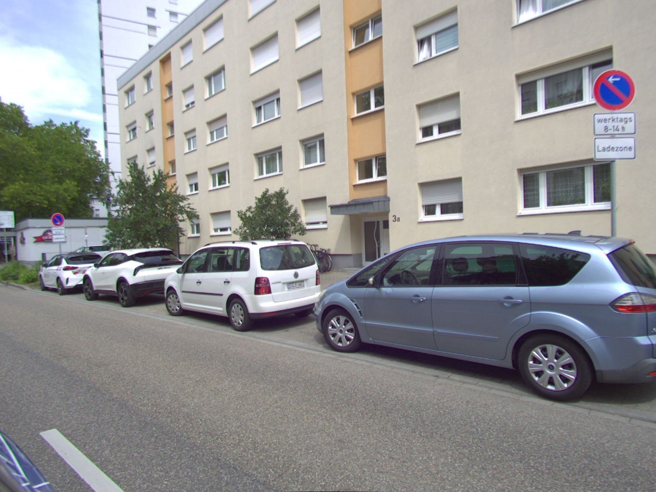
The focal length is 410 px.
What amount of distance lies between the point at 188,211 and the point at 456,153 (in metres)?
17.5

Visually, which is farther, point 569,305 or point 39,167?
point 39,167

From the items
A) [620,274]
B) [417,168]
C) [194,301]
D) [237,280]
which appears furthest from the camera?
[417,168]

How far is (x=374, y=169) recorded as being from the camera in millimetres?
16757

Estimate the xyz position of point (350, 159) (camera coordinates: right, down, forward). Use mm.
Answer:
(944, -3536, 17162)

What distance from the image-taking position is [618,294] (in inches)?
144

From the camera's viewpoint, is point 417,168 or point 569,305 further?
point 417,168

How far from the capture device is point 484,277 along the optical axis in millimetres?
4429

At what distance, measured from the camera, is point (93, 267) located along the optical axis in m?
12.6

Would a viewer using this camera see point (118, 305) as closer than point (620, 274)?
No

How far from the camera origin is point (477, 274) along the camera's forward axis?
4516 mm

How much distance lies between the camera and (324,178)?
18.1 m

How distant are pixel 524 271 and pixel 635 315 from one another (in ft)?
3.20

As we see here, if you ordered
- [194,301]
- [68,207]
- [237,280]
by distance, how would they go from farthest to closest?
[68,207] > [194,301] > [237,280]

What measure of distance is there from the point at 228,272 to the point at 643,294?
626 centimetres

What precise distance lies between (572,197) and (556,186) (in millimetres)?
560

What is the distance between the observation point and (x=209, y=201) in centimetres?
2545

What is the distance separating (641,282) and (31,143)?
2451 inches

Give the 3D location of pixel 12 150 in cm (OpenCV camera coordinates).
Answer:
(-3424, -1008, 4475)

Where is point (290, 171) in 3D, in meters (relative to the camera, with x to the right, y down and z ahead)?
(-1.83, -3.52, 19.84)

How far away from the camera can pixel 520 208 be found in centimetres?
1231

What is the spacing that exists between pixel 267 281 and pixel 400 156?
9.51 meters

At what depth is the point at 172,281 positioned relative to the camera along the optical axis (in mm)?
9312
